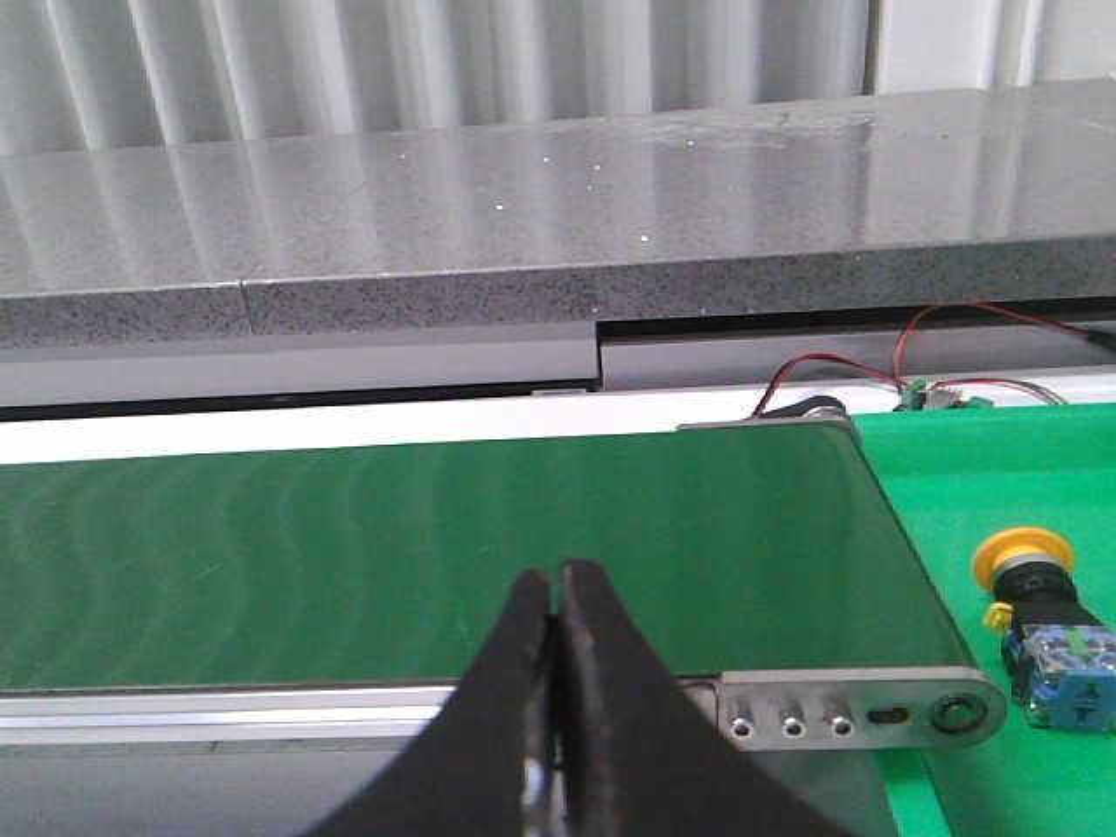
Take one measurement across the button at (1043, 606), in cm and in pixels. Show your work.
Physical size ≈ 8.2 cm
Endpoints: (1016, 527), (1087, 731)
Size in pixels = √((1087 − 1016)² + (731 − 527)²) = 216 px
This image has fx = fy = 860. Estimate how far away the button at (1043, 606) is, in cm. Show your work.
Distance = focal length × physical size / size in pixels = 860 × 8.2 / 216 = 32.6 cm
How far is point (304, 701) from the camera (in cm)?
26.5
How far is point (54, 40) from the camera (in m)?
1.003
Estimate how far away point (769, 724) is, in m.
0.252
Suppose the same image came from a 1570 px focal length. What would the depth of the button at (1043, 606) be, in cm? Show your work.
Distance = focal length × physical size / size in pixels = 1570 × 8.2 / 216 = 59.6 cm
